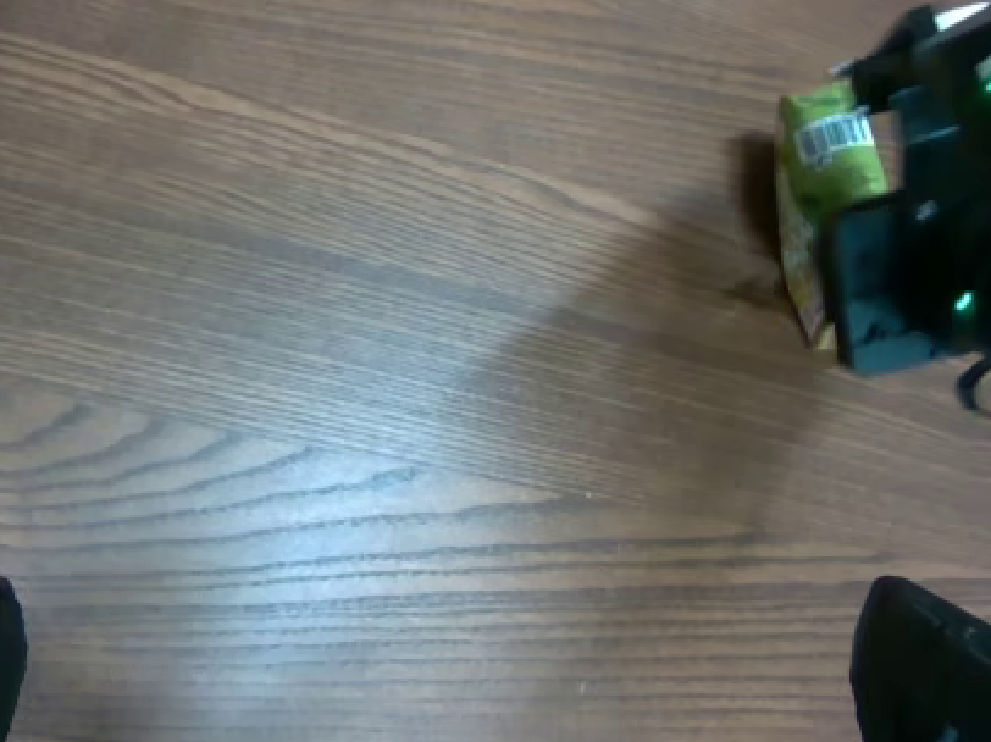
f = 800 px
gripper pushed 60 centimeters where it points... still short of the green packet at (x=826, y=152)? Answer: no
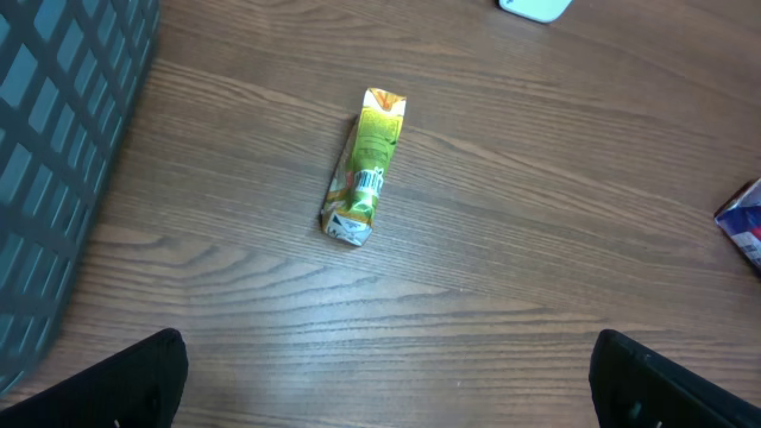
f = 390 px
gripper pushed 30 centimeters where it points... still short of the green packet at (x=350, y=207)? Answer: no
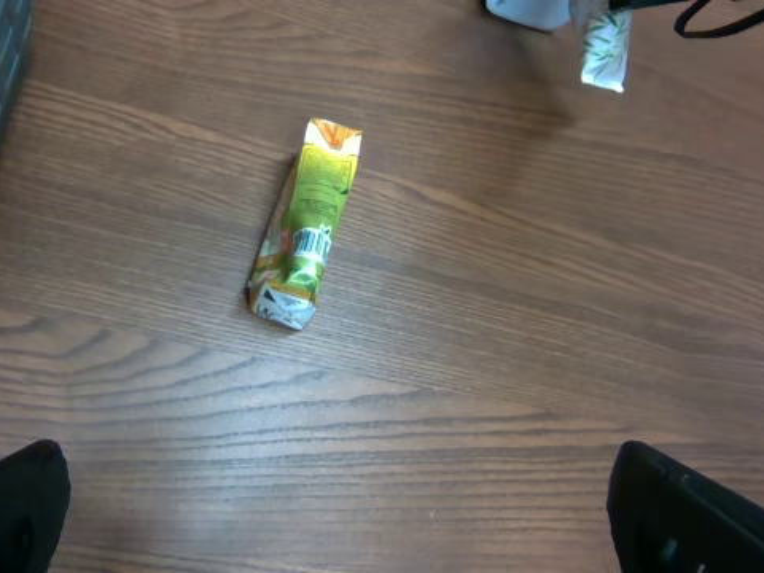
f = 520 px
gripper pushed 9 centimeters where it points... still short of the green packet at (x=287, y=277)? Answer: yes
